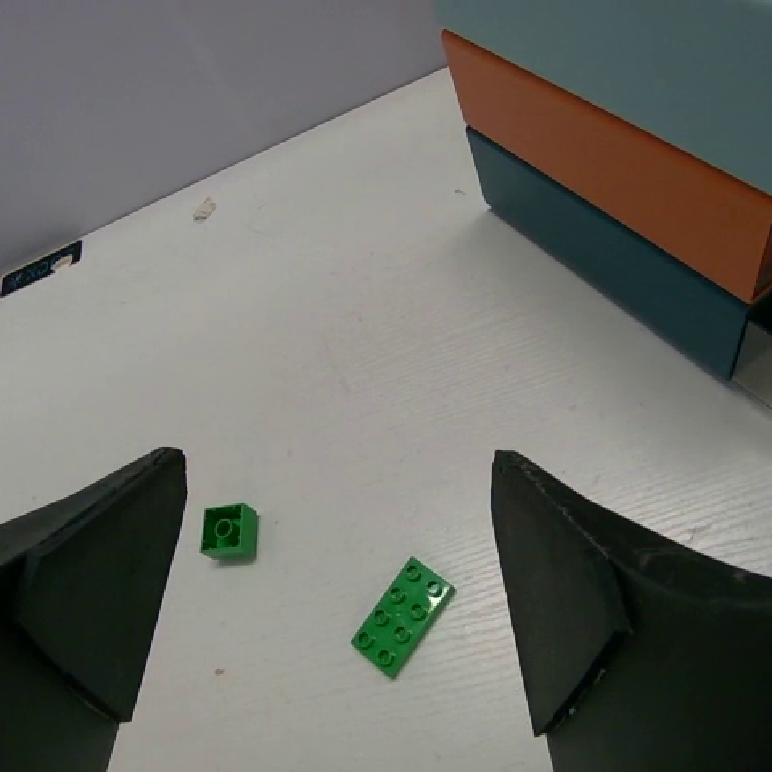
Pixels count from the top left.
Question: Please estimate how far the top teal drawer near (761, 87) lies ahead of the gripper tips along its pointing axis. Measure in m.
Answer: about 0.141 m

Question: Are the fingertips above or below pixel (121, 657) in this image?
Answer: above

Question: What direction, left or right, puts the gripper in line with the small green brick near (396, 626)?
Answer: right

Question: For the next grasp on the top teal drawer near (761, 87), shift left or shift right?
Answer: right

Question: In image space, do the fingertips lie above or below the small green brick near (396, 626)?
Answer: above

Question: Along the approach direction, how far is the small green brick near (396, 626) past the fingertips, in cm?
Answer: about 4.6 cm

